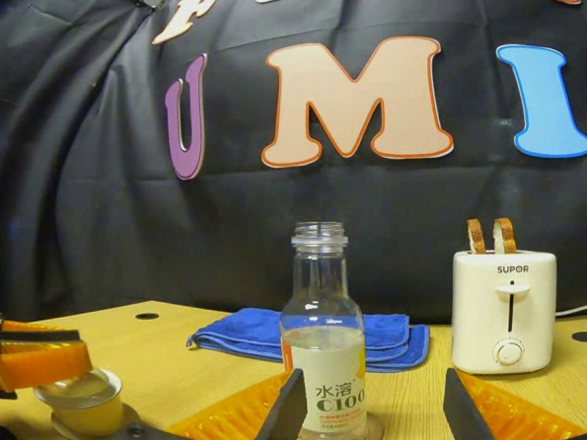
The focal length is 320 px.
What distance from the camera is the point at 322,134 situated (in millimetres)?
611

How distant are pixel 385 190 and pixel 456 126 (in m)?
0.193

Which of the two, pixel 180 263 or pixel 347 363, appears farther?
pixel 180 263

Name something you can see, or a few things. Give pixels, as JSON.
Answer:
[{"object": "teacup", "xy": [88, 405]}, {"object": "water bottle", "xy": [324, 339]}]

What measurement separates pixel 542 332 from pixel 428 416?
0.547ft

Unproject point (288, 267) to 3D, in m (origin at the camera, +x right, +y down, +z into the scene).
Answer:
(-0.012, 0.110, 0.645)

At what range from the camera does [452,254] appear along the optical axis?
50.3cm

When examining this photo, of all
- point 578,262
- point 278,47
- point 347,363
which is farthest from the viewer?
point 278,47

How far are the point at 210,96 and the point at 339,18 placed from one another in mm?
387

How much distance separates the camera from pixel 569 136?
1.298ft

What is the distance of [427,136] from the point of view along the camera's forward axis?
521 millimetres

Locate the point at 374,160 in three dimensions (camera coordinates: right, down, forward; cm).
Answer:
(14.6, -12.8, 56.5)

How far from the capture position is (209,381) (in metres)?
0.345

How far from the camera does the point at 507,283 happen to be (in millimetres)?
269

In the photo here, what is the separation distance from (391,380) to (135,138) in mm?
986

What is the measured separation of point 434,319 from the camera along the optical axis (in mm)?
518

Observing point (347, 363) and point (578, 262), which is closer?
point (347, 363)

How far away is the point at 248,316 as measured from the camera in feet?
1.911
